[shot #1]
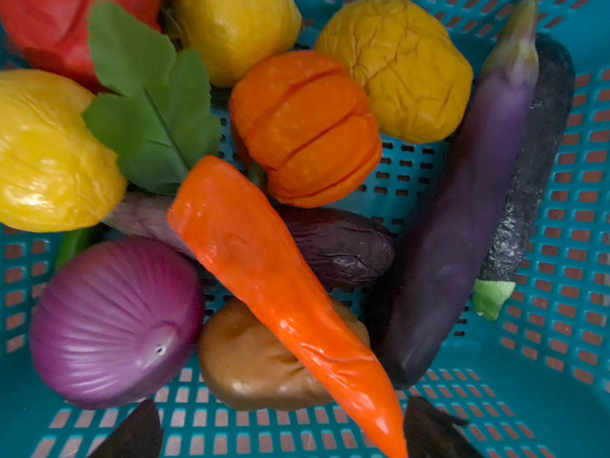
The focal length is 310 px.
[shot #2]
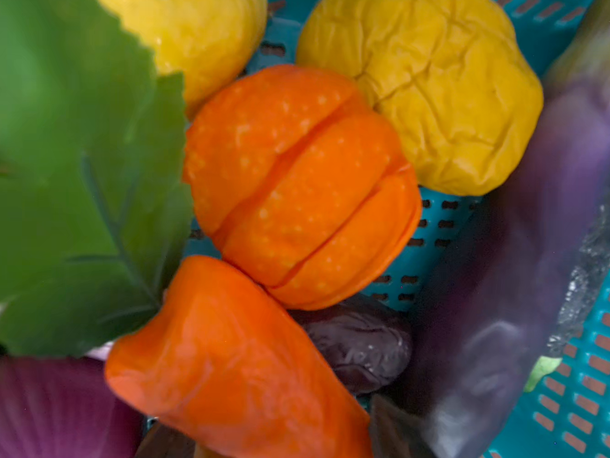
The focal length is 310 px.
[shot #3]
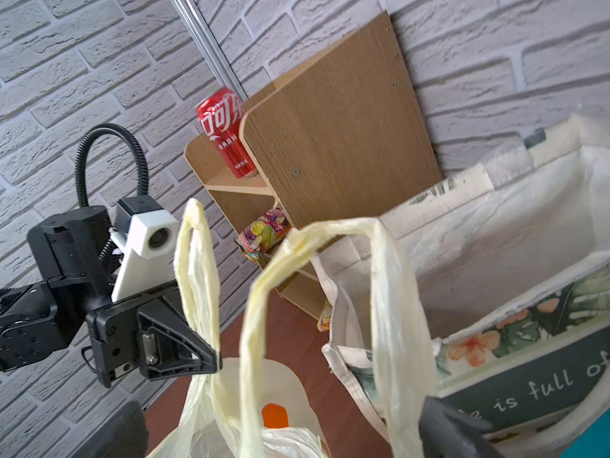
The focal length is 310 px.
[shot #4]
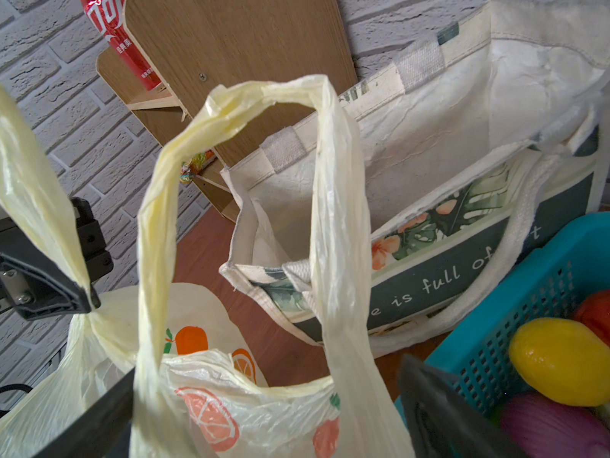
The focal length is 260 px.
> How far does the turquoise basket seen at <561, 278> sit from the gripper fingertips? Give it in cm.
27.6
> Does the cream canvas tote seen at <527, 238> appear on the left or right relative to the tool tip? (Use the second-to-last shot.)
right
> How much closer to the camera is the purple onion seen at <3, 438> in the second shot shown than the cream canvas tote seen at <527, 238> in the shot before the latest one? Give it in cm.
25.0
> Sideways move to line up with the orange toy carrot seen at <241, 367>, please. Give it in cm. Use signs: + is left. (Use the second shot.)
+0.8
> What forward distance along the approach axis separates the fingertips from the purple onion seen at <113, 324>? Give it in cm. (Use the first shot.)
3.9
